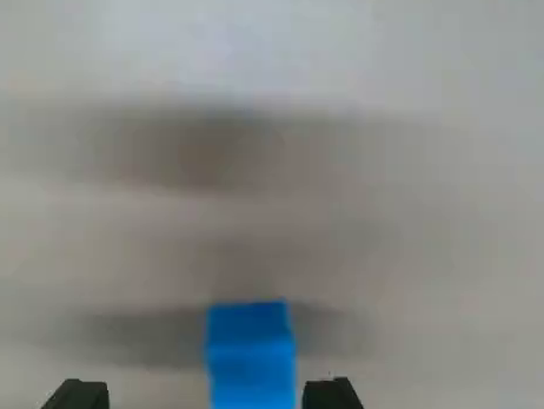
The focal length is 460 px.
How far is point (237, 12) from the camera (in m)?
0.17
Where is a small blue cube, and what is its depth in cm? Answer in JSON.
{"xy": [251, 351], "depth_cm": 18.5}
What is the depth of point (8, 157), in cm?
18.7
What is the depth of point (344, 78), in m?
0.18
